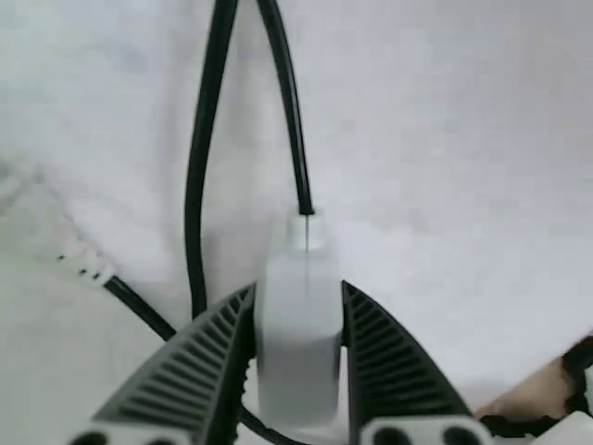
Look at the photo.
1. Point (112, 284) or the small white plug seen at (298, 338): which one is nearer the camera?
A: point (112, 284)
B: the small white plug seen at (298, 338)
B
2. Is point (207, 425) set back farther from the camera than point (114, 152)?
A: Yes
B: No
B
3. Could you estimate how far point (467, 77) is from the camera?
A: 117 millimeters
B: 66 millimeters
A
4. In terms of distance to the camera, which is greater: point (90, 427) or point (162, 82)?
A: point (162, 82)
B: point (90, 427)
A
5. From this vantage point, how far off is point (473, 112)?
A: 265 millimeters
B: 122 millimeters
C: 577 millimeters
B
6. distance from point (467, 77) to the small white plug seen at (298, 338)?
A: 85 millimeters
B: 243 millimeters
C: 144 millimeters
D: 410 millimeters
A
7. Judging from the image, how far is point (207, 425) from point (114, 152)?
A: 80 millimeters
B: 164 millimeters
A
